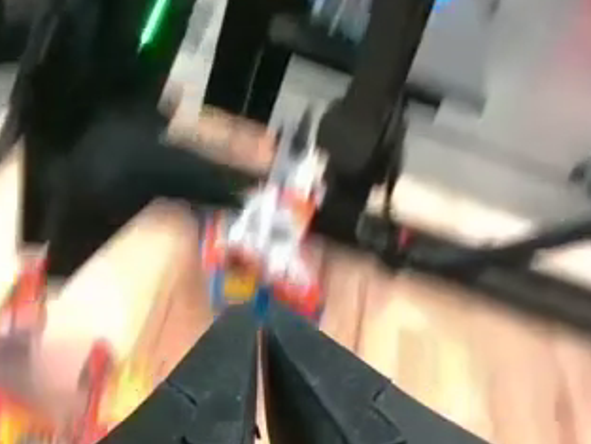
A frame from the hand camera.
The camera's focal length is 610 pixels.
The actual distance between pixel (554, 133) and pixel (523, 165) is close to 509 mm.
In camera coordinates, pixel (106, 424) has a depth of 387 mm.
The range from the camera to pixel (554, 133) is 3335 mm.
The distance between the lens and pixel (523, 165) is 2956 mm.
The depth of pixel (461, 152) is 2874 mm.
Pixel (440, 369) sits 609 mm from the camera.
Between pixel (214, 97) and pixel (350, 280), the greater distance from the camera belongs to pixel (214, 97).
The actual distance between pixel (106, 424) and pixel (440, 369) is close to 342 mm.
